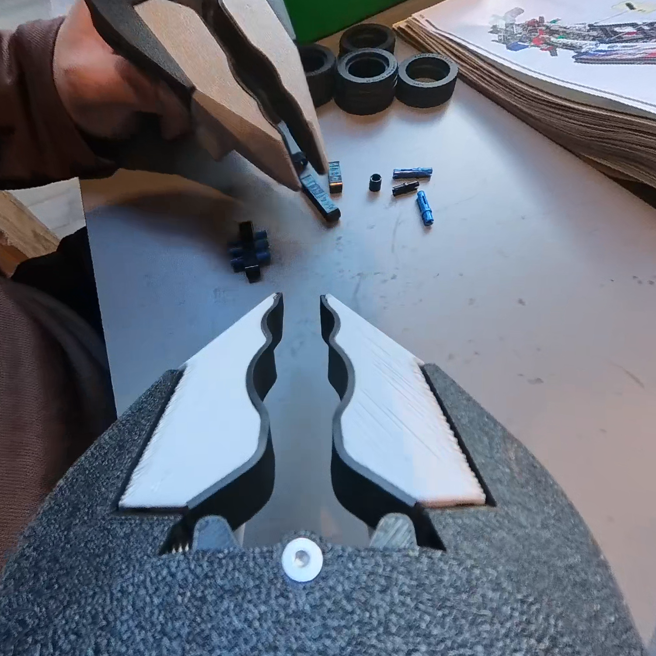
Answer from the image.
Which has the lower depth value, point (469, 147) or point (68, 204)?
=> Point (469, 147)
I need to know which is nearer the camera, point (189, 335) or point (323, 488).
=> Point (323, 488)
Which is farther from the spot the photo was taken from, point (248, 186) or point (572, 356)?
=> Point (248, 186)
